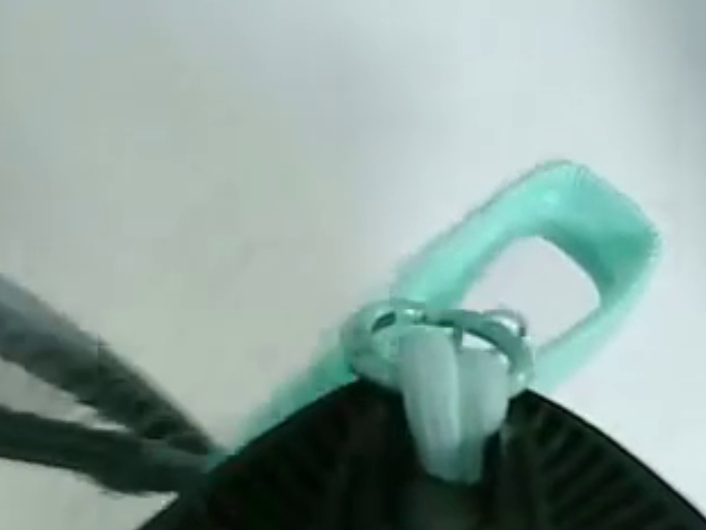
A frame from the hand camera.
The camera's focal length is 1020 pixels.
true distance the surface at x=454, y=353 to the surface at x=536, y=128	0.313 m
the surface at x=415, y=137 distance to camera	0.411 m
sensor-to-surface at x=536, y=128 distance	0.428 m
viewer distance to the surface at x=78, y=201	0.368 m
the surface at x=156, y=417 depth value	0.148 m
